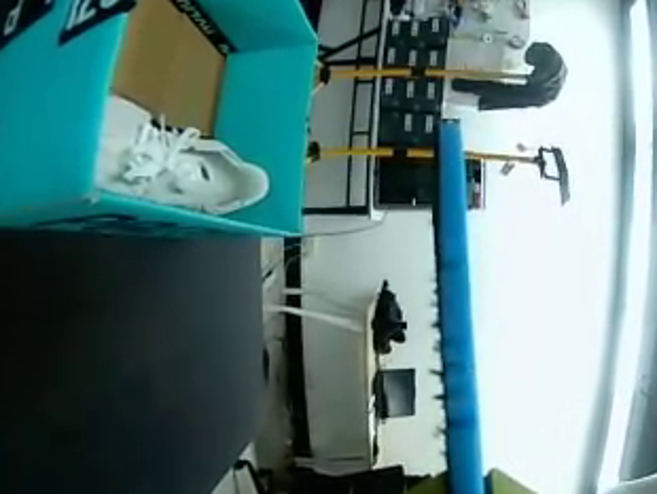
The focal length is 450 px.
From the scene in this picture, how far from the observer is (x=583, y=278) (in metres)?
2.784

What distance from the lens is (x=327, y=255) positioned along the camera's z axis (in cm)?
318.1

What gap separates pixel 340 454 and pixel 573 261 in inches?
90.66

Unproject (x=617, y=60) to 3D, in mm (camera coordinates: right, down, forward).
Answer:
(2075, -1564, 2725)

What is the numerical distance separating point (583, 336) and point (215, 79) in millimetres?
3076

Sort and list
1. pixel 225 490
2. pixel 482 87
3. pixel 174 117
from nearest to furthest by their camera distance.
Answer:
pixel 174 117, pixel 225 490, pixel 482 87

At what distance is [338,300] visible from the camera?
315.7cm

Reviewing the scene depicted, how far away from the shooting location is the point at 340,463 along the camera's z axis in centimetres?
314.9

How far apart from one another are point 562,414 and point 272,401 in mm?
2142

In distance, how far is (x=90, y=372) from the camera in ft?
1.292

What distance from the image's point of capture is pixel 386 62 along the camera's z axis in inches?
103.63

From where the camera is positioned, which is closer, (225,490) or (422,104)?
(225,490)

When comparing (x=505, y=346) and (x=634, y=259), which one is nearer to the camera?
(x=634, y=259)

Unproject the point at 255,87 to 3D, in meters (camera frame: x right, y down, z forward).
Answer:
(-0.118, -0.230, 0.622)

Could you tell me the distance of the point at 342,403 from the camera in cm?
321.4

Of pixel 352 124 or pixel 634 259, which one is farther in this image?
pixel 352 124

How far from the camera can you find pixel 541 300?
111.71 inches

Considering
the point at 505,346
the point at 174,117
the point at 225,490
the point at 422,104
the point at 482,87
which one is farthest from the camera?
the point at 505,346

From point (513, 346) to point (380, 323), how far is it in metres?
0.984

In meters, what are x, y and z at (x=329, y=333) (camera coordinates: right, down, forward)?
(0.000, 0.624, 3.226)

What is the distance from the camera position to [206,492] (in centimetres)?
59.2

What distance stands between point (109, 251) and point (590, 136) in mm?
3222

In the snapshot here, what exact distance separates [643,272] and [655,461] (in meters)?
1.667
